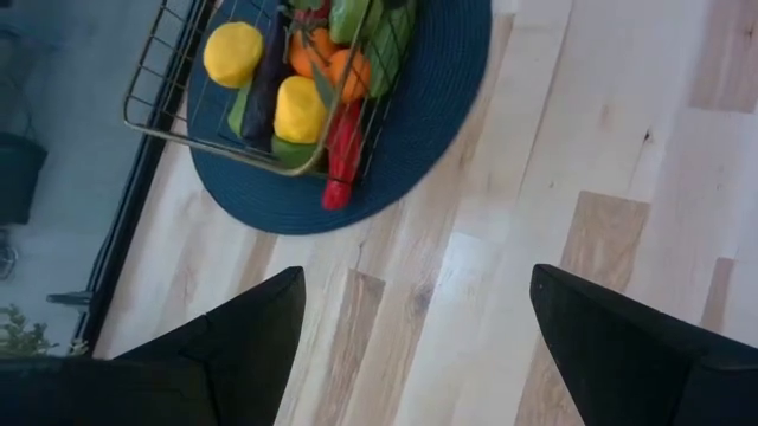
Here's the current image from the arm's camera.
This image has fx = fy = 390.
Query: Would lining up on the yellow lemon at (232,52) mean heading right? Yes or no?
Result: No.
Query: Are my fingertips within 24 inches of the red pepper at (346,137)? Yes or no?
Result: Yes.
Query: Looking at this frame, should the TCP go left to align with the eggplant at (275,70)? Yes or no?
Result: Yes.
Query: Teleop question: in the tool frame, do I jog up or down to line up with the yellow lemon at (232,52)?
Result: Up.
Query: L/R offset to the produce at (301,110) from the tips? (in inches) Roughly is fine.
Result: Left by 3 inches.
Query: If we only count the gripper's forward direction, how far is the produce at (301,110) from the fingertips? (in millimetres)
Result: 238 millimetres.
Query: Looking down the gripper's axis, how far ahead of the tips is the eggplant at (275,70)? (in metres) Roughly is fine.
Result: 0.30 metres.
